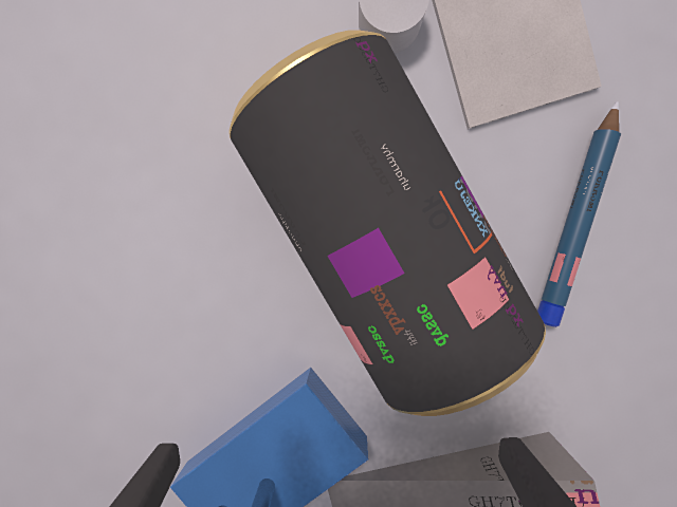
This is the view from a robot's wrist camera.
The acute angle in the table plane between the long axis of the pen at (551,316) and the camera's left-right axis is 75°.
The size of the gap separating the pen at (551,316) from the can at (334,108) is 21 mm.
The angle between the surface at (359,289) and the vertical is 56°.
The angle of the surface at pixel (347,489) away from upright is 72°.
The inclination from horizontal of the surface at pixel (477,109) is 0°.
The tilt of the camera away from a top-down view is 5°.
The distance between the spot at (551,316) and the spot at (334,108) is 131 mm.
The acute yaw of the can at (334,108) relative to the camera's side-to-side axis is 60°.
